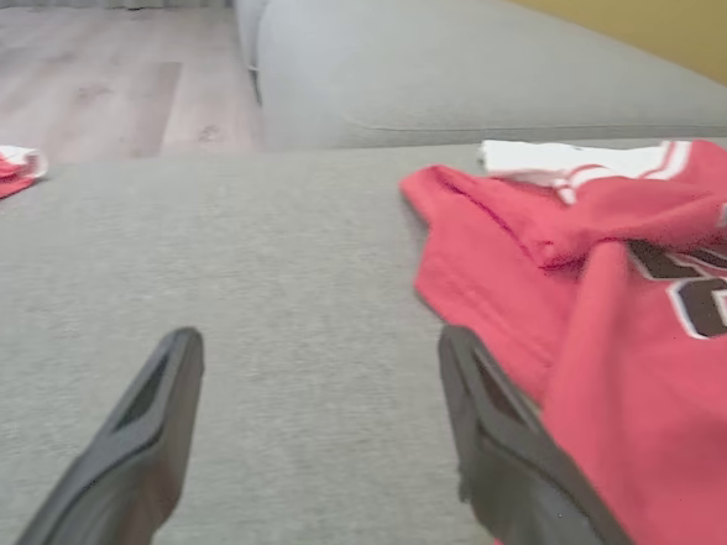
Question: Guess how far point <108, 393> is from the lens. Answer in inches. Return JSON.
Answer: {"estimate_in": 8.1}

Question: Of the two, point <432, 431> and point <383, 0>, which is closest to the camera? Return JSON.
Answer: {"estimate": "point <432, 431>"}

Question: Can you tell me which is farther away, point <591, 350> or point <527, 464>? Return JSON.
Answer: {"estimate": "point <591, 350>"}

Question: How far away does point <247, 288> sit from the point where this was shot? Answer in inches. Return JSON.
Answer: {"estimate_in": 10.4}

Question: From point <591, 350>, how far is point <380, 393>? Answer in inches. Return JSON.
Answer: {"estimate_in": 2.8}

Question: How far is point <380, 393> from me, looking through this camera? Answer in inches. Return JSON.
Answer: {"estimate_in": 8.4}

